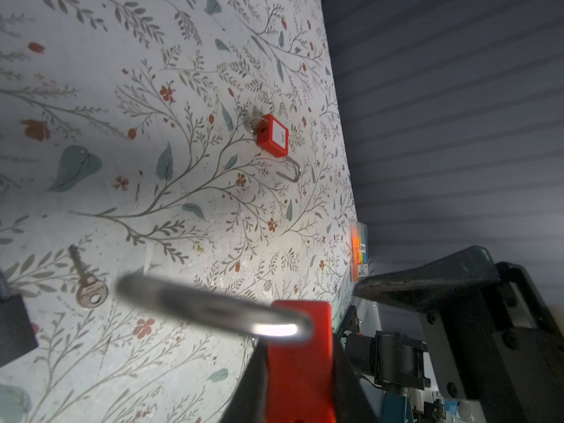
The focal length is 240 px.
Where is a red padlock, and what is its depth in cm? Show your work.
Position in the image: (271, 131)
Opposite edges: (258, 124), (288, 150)
Size in pixels = √((288 - 258)² + (150 - 124)²) = 40 px
True size ≈ 5.3 cm
Depth = focal length · true size / size in pixels = 240 · 5.3 / 40 = 31.8 cm
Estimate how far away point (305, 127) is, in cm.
43.5
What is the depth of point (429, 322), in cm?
17.2
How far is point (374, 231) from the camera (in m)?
0.707
